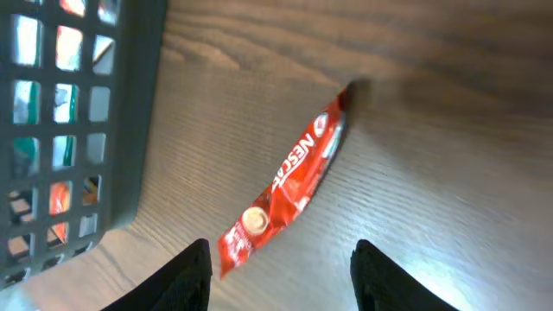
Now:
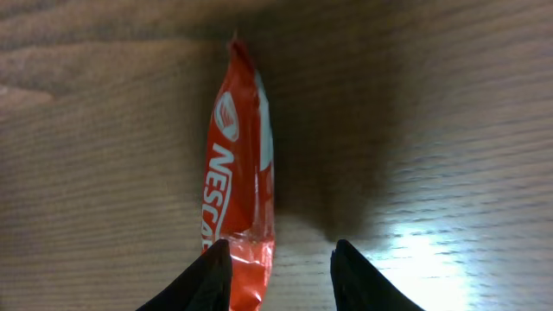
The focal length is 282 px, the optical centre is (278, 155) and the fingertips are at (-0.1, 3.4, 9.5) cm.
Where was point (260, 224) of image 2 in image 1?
[306, 185]
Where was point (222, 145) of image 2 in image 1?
[311, 136]
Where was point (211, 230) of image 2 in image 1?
[282, 174]
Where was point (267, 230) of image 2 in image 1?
[309, 189]
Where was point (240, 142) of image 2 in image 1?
[320, 139]
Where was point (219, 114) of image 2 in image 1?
[317, 120]
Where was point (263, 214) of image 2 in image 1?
[311, 180]
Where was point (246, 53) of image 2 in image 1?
[344, 100]
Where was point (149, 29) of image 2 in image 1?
[306, 60]
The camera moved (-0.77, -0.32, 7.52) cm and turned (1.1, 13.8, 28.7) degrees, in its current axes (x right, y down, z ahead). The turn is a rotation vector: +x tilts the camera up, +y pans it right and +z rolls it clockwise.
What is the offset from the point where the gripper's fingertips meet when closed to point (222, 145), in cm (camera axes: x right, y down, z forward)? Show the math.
Match in image 1: (311, 136)
Lens distortion: small
Without the rotation = (311, 136) rotated by (-1.1, -13.8, -28.7) degrees = (234, 144)
Shift in x = 234 − 222 = 12 px
Pixels from centre = 234 − 278 = -44 px
Depth = (focal length × move right − pixels from centre × move ahead) ÷ shift = (282 × (-0.77) − (-44) × 7.52) ÷ 12 = (-217.14 − (-330.88)) ÷ 12 = 113.74 ÷ 12 = 9.5 cm
Right of the camera = (x − centre x) × depth ÷ focal length = (222 − 278) × 9.5 ÷ 282 = -1.9 cm
Down from the camera = (y − centre y) × depth ÷ focal length = (145 − 155) × 9.5 ÷ 282 = -0.3 cm
From the fingertips = (right, down, depth) − fingertips = (-1.9, -0.3, 9.5) − (-0.1, 3.4, 9.5) = (-1.8, -3.7, 0.0) cm
Between the fingers? no
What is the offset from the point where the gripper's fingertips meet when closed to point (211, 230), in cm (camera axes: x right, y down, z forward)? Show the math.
Match in image 1: (282, 174)
Lens distortion: small
Without the rotation = (282, 174) rotated by (-1.1, -13.8, -28.7) degrees = (226, 192)
Shift in y = 192 − 230 = -38 px
Pixels from centre = 192 − 155 = 37 px
Depth = (focal length × move down − pixels from centre × move ahead) ÷ shift = (282 × (-0.32) − 37 × 7.52) ÷ (-38) = (-90.24 − 278.24) ÷ (-38) = -368.48 ÷ (-38) = 9.7 cm
Right of the camera = (x − centre x) × depth ÷ focal length = (211 − 278) × 9.7 ÷ 282 = -2.3 cm
Down from the camera = (y − centre y) × depth ÷ focal length = (230 − 155) × 9.7 ÷ 282 = 2.6 cm
From the fingertips = (right, down, depth) − fingertips = (-2.3, 2.6, 9.7) − (-0.1, 3.4, 9.5) = (-2.2, -0.8, 0.2) cm
Between the fingers? maybe
